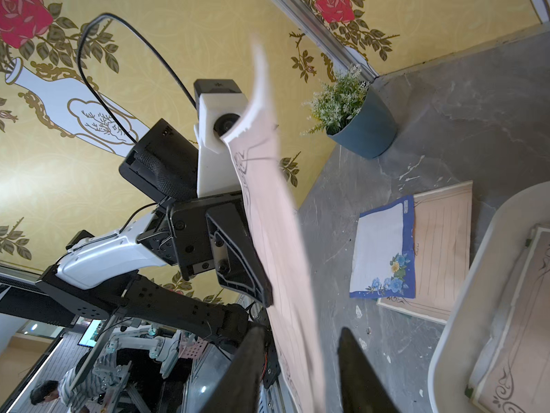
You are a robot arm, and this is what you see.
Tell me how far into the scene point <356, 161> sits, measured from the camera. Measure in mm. 613
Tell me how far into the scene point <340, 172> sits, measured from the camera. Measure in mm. 655
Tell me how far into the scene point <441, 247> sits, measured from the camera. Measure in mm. 317
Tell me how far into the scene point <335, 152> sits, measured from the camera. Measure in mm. 728
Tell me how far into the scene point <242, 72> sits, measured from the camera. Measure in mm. 673
